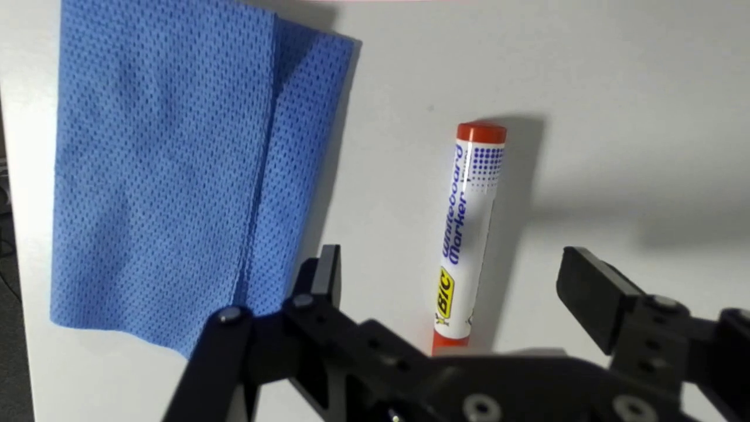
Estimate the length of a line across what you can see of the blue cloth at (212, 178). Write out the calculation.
Actual size: about 13.0 cm
Edges: (57, 140), (309, 203)
Size in pixels = sqrt((309 - 57)^2 + (203 - 140)^2) = 260 px
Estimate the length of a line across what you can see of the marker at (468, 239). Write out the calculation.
Actual size: about 1.8 cm
Edges: (444, 235), (485, 243)
Size in pixels = sqrt((485 - 444)^2 + (243 - 235)^2) = 42 px
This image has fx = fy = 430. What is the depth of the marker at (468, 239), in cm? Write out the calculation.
Depth = focal length * actual size / size in pixels = 430 * 1.8 / 42 = 18.4 cm
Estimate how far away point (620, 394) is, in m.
0.07
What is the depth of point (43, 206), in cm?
24.1
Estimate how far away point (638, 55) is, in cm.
17.3
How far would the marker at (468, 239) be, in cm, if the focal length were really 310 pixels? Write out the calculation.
Depth = focal length * actual size / size in pixels = 310 * 1.8 / 42 = 13.3 cm
